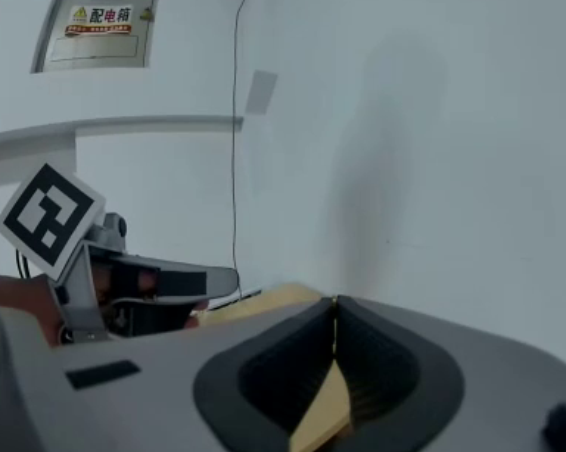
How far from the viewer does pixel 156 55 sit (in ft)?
2.288

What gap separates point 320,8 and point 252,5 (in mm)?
445

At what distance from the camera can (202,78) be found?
79.6cm

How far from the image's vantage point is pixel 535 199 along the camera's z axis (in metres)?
0.236

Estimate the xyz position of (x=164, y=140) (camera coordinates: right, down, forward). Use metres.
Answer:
(-0.482, -0.318, 0.825)

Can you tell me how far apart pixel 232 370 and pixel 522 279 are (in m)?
0.523

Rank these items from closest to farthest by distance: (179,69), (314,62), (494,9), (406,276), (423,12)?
(494,9), (423,12), (406,276), (314,62), (179,69)

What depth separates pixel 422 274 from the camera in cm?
48.5

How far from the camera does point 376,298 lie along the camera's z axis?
63.6 centimetres

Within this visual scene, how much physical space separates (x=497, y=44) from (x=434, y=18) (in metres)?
0.161

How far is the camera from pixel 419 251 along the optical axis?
0.478 m

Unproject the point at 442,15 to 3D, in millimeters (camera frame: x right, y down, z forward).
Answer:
(317, -442, 261)

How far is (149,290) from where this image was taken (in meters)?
0.164

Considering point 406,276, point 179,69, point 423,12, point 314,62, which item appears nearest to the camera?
point 423,12

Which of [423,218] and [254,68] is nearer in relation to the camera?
[423,218]

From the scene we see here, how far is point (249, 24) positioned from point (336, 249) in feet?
3.395

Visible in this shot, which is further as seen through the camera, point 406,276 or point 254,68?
point 254,68

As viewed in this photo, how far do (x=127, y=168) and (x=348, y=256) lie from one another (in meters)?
0.862

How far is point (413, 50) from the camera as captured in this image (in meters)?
0.348

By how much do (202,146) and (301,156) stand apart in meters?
0.428

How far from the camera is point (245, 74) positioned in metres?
0.824

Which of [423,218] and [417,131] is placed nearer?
[417,131]

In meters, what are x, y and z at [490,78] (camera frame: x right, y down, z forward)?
(0.373, -0.265, 0.240)
